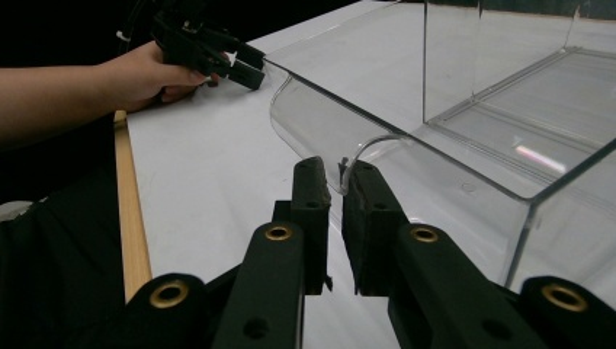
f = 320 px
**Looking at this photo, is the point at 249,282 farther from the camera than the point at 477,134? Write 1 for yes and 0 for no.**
0

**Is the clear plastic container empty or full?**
It looks empty

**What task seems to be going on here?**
Two grippers seem to be taking hold of a clear plastic container to handle it together.

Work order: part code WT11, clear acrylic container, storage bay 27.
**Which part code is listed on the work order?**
The part code listed is WT11.

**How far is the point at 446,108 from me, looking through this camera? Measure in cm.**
26.0 centimetres.

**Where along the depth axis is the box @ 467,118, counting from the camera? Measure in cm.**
25.8 centimetres.

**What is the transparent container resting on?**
It is resting on a white tabletop.

